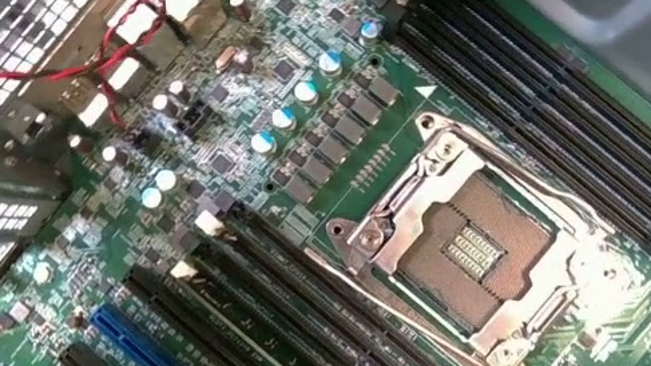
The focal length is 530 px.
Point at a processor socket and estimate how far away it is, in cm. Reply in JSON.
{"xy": [469, 249], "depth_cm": 20.9}
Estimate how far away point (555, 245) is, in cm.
20.4
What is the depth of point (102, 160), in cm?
21.8
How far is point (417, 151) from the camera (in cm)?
20.9
